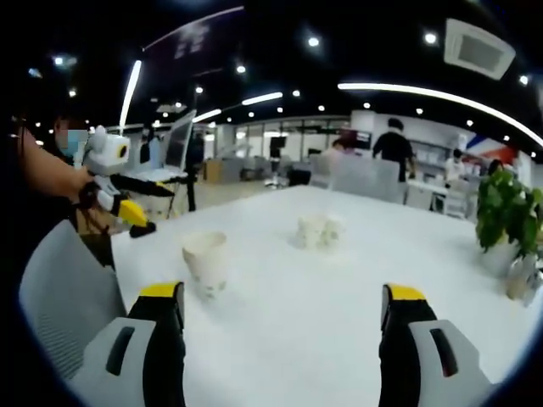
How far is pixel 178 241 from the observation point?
425 millimetres

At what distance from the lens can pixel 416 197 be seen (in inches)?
85.11

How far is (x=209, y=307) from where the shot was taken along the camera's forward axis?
0.771ft

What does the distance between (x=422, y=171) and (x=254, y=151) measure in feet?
16.91

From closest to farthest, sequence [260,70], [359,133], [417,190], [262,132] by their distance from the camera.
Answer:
[417,190]
[359,133]
[260,70]
[262,132]

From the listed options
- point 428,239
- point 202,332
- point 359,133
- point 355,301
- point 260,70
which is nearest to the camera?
point 202,332

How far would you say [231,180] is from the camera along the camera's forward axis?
539.2 centimetres

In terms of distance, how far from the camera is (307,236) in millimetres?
419

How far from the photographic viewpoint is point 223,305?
0.24 m

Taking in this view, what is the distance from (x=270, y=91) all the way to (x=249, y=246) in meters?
4.83

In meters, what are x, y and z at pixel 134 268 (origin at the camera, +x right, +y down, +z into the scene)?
(-0.320, 0.138, 0.280)

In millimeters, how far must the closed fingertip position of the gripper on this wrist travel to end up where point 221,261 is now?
141

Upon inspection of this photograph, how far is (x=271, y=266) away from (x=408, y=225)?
1.950 feet

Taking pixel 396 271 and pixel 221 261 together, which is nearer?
pixel 221 261

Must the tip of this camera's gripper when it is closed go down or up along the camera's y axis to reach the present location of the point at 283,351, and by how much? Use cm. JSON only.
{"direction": "down", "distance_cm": 12.9}

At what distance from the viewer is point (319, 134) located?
17.571ft

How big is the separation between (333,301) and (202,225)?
1.480ft

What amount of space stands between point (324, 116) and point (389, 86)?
2.86m

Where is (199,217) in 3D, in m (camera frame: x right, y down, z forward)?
(-0.290, 0.042, 0.606)

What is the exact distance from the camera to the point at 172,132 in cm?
72.5

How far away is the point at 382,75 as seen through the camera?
239.6cm

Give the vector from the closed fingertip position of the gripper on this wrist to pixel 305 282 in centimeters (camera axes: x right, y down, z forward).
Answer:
(3.7, 8.9, 18.5)

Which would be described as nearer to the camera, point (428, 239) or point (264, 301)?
point (264, 301)

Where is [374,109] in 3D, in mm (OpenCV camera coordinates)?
(2729, -2774, 4117)

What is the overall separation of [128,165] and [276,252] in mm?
5873

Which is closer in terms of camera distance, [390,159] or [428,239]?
[428,239]

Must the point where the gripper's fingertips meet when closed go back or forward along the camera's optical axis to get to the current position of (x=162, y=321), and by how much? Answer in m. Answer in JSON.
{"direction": "back", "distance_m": 0.072}
